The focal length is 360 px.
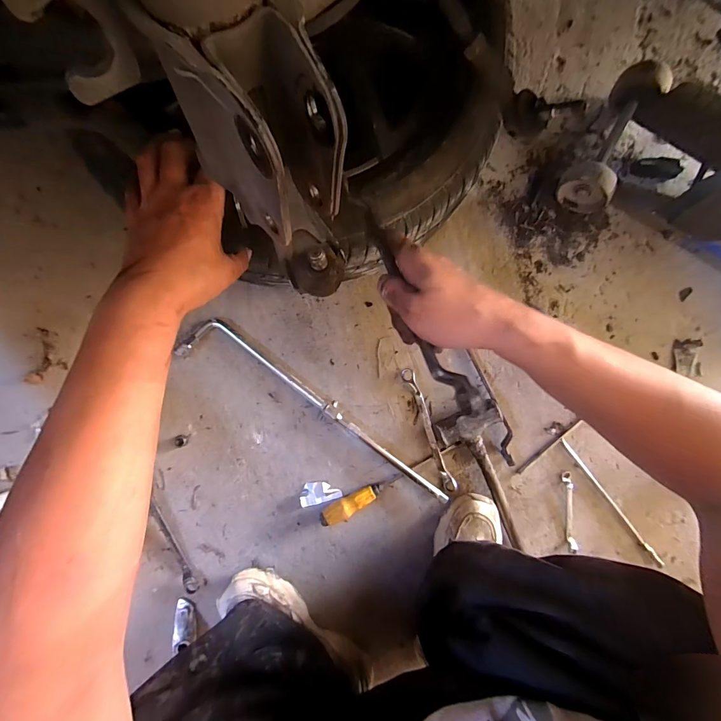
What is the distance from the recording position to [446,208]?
47.2cm

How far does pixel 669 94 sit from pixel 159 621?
1.223 metres

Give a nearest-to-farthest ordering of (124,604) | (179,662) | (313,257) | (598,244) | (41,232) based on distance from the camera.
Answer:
(124,604) → (313,257) → (179,662) → (41,232) → (598,244)

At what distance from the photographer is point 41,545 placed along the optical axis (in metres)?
0.187

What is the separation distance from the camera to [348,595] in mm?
601

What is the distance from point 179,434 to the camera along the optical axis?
580mm

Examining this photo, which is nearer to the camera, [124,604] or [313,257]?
[124,604]

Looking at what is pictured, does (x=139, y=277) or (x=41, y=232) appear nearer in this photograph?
(x=139, y=277)

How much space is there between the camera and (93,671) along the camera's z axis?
0.636 ft

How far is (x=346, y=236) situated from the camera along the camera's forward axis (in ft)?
1.434

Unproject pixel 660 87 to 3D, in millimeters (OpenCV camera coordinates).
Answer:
(501, -457, 607)

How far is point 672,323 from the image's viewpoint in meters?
0.665

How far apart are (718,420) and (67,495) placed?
1.337 feet

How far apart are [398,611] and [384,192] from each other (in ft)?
2.136

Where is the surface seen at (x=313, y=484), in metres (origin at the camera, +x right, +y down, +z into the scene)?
(-0.077, 0.204, 0.595)

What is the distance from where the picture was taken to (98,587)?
7.96 inches

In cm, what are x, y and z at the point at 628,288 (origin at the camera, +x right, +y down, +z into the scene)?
(48.9, -13.2, 66.2)

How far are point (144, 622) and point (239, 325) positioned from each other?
49.2cm

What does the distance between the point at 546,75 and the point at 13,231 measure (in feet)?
3.141

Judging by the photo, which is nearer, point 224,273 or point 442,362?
point 224,273

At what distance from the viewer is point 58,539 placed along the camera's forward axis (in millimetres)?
191

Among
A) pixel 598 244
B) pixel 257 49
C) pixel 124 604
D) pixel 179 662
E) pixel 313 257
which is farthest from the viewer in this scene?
pixel 598 244

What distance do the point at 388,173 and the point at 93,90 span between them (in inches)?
13.47
